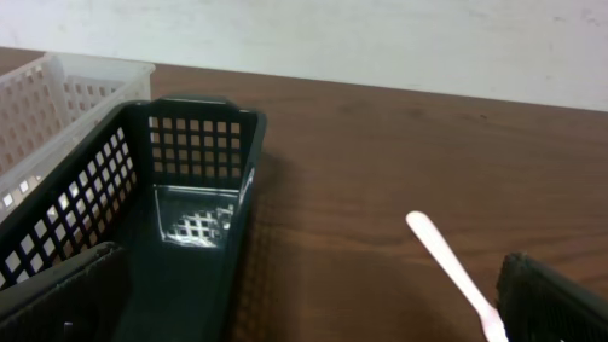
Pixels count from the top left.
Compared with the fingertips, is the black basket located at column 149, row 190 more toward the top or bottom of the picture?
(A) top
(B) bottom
(A)
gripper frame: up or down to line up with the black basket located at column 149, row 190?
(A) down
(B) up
(A)
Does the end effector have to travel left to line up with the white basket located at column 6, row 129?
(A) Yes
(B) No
(A)
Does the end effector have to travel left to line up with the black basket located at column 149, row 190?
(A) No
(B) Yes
(B)
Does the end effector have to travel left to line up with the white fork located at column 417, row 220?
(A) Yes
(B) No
(B)
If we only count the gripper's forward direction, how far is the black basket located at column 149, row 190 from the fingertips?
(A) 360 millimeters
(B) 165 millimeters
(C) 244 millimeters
(C)
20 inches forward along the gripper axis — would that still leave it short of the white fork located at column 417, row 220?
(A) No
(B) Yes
(A)
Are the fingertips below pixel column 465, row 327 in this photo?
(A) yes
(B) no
(B)
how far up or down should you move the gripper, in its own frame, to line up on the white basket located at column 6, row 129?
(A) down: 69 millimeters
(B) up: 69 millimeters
(A)
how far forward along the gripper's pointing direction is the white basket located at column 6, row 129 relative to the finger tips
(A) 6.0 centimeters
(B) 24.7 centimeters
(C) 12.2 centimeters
(B)
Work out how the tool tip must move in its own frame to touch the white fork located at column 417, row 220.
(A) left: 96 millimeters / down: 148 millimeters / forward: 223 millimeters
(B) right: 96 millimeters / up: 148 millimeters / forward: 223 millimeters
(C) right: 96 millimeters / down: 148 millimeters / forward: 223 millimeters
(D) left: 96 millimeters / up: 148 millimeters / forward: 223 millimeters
(C)
